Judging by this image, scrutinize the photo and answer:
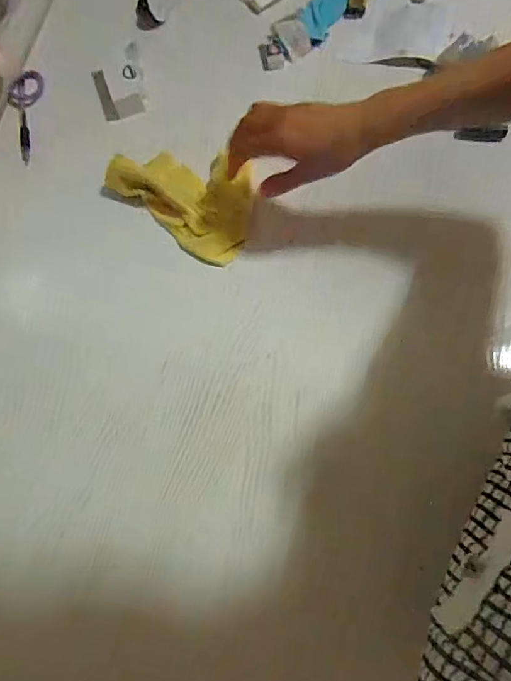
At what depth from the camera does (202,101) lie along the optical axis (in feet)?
2.261

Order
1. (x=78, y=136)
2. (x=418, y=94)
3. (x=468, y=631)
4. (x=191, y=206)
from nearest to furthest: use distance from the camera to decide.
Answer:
(x=468, y=631) < (x=418, y=94) < (x=191, y=206) < (x=78, y=136)

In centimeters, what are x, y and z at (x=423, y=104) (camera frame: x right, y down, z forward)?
(13.8, -19.2, 36.5)

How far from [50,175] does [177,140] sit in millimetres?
204

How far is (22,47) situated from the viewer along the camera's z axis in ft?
2.153

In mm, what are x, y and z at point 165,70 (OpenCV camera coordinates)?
(-135, -400, 661)

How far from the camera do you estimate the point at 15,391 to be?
53.3 centimetres

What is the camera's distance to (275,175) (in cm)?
41.8

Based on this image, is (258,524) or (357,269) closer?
(258,524)

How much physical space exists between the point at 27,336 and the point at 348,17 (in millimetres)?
593

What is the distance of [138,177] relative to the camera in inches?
19.67

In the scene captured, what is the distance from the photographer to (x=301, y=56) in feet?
1.922

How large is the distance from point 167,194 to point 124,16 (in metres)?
0.401

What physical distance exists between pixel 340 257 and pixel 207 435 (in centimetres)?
24.7

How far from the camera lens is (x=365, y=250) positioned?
1.596 feet

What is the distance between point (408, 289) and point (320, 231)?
0.388 ft

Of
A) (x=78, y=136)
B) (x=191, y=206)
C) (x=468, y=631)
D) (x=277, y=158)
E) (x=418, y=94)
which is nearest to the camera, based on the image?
(x=468, y=631)

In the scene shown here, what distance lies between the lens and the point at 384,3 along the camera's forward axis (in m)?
0.593

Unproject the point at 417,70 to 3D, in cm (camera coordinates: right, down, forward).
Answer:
(20.5, -33.9, 56.6)

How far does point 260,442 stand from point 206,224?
9.92 inches

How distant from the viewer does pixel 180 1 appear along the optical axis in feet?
2.017

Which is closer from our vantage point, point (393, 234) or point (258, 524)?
point (258, 524)

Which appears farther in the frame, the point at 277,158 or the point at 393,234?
the point at 393,234
